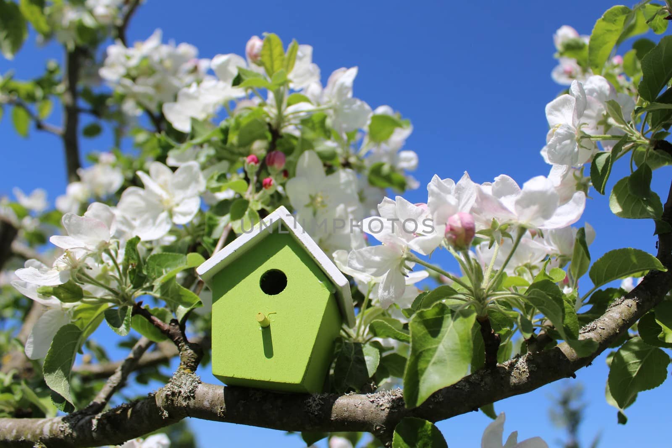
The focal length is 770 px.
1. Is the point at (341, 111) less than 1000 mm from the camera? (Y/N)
Y
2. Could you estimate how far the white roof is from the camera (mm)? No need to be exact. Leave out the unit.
391
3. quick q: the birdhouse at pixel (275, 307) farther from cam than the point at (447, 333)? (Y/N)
Y
